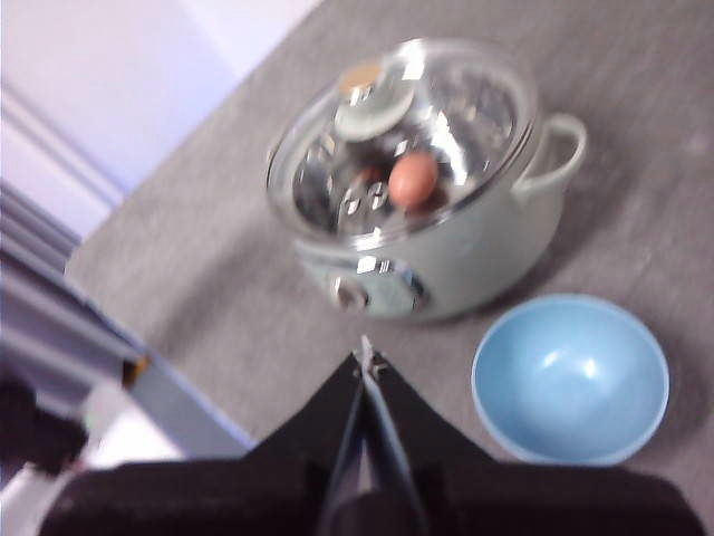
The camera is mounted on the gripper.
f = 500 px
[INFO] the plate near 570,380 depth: 14.6 inches
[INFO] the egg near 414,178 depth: 17.9 inches
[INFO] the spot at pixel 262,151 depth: 30.2 inches
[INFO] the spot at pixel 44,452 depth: 19.8 inches
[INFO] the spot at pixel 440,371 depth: 16.9 inches
